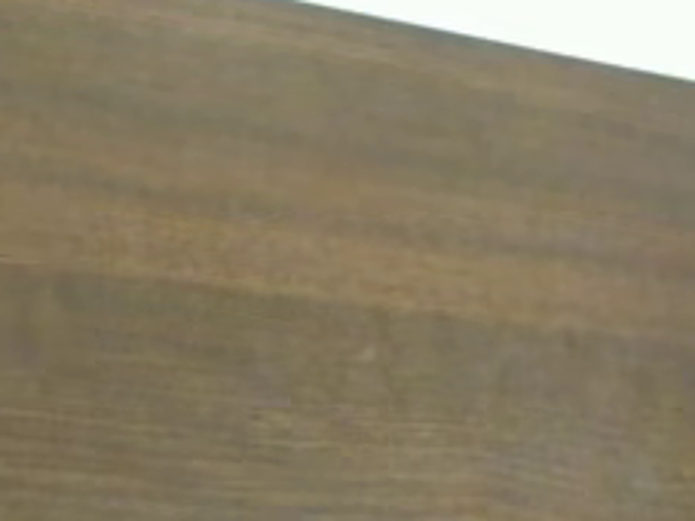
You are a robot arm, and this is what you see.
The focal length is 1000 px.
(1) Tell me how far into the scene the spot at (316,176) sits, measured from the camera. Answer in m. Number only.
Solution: 0.464
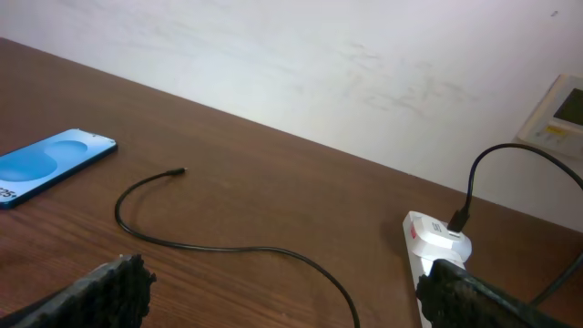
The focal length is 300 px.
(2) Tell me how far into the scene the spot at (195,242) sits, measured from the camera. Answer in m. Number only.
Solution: 0.315
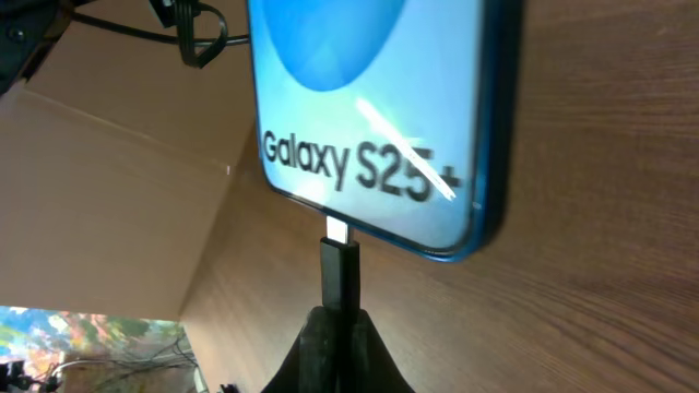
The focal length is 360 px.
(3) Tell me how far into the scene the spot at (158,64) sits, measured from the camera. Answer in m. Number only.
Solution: 0.731
